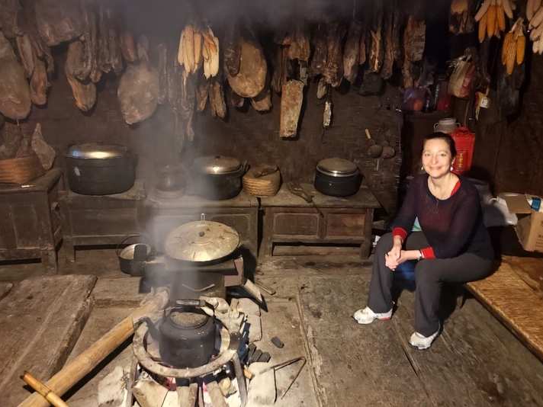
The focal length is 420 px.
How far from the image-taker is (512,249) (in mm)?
4564

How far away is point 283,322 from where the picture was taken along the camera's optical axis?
4.21 meters

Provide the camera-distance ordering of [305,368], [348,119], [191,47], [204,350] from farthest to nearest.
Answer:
[348,119] > [191,47] > [305,368] > [204,350]

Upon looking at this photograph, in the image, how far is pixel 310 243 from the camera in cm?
556

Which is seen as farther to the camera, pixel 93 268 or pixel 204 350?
pixel 93 268

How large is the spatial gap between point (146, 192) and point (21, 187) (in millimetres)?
1365

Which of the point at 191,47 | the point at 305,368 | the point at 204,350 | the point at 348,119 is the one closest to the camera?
the point at 204,350

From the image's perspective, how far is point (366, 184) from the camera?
6.01 m

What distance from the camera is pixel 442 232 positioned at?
3.56 meters

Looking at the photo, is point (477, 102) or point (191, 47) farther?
point (477, 102)

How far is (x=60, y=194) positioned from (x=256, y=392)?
10.9 ft

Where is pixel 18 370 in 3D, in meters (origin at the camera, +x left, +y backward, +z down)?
(1.99, -3.27, 1.32)

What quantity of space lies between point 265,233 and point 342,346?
202 cm

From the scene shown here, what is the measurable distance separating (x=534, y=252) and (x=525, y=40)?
2.38 m

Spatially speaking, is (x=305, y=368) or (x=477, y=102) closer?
(x=305, y=368)

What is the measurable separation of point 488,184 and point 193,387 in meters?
4.45

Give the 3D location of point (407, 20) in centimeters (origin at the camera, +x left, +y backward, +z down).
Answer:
(-166, -512, -224)

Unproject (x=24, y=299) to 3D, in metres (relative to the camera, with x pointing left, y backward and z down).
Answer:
(2.51, -4.22, 0.97)

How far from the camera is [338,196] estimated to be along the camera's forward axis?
5.35 metres

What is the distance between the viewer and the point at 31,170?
192 inches

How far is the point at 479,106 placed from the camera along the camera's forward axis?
5828 mm

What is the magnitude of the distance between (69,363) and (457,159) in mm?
4951

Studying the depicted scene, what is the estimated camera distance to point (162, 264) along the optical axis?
150 inches
